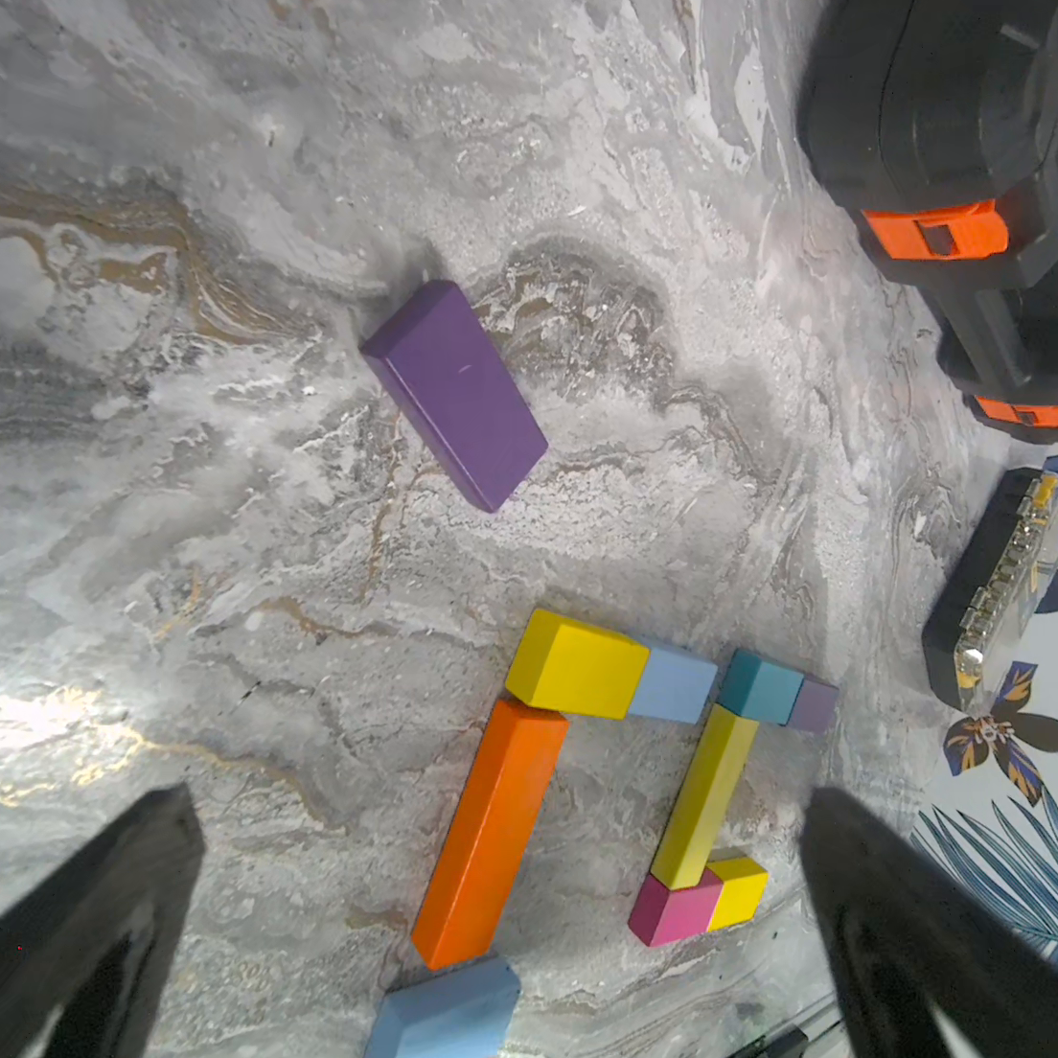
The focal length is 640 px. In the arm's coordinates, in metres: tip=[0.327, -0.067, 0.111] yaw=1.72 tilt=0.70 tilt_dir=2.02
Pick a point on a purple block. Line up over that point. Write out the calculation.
Purple block: pixel (432, 357)
Going straight down, the gripper lands at: (262, 583)
Offset right in the picture ≈ 0.045 m
Offset up in the picture ≈ 0.054 m
Picture right, in the arm's axes = (cos(yaw), sin(yaw)) = (cos(1.72), sin(1.72)) = (-0.149, 0.989)
Picture up, in the arm's axes = (-sin(yaw), cos(yaw)) = (-0.989, -0.149)
Move = offset right × picture right + offset up × picture up = 0.045 × (-0.149, 0.989) + 0.054 × (-0.989, -0.149) = (-0.060, 0.036) m
New position = tip + move = (0.327, -0.067) + (-0.060, 0.036) = (0.267, -0.031) m
Distance to move = √((-0.060)² + 0.036²) = 0.070 m
Lined up before the move (within 0.02 m)? 0.070 ≥ 0.02, so no
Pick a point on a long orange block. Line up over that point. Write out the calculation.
Long orange block: pixel (516, 761)
Going straight down, the gripper lands at: (262, 583)
Offset right in the picture ≈ 0.076 m
Offset up in the picture ≈ -0.083 m
Picture right, in the arm's axes = (cos(yaw), sin(yaw)) = (cos(1.72), sin(1.72)) = (-0.149, 0.989)
Picture up, in the arm's axes = (-sin(yaw), cos(yaw)) = (-0.989, -0.149)
Move = offset right × picture right + offset up × picture up = 0.076 × (-0.149, 0.989) + (-0.083) × (-0.989, -0.149) = (0.071, 0.088) m
New position = tip + move = (0.327, -0.067) + (0.071, 0.088) = (0.398, 0.021) m
Distance to move = √(0.071² + 0.088²) = 0.113 m
Lined up before the move (within 0.02 m)? 0.113 ≥ 0.02, so no
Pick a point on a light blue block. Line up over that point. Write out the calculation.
Light blue block: pixel (446, 1020)
Going straight down, the gripper lands at: (262, 583)
Offset right in the picture ≈ 0.046 m
Offset up in the picture ≈ -0.179 m
Picture right, in the arm's axes = (cos(yaw), sin(yaw)) = (cos(1.72), sin(1.72)) = (-0.149, 0.989)
Picture up, in the arm's axes = (-sin(yaw), cos(yaw)) = (-0.989, -0.149)
Move = offset right × picture right + offset up × picture up = 0.046 × (-0.149, 0.989) + (-0.179) × (-0.989, -0.149) = (0.170, 0.072) m
New position = tip + move = (0.327, -0.067) + (0.170, 0.072) = (0.497, 0.005) m
Distance to move = √(0.170² + 0.072²) = 0.185 m
Lined up before the move (within 0.02 m)? 0.185 ≥ 0.02, so no
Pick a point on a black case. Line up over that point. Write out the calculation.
Black case: pixel (982, 78)
Going straight down, the gripper lands at: (262, 583)
Offset right in the picture ≈ 0.230 m
Offset up in the picture ≈ 0.131 m
Picture right, in the arm's axes = (cos(yaw), sin(yaw)) = (cos(1.72), sin(1.72)) = (-0.149, 0.989)
Picture up, in the arm's axes = (-sin(yaw), cos(yaw)) = (-0.989, -0.149)
Move = offset right × picture right + offset up × picture up = 0.230 × (-0.149, 0.989) + 0.131 × (-0.989, -0.149) = (-0.164, 0.208) m
New position = tip + move = (0.327, -0.067) + (-0.164, 0.208) = (0.163, 0.141) m
Distance to move = √((-0.164)² + 0.208²) = 0.265 m
Lined up before the move (within 0.02 m)? 0.265 ≥ 0.02, so no
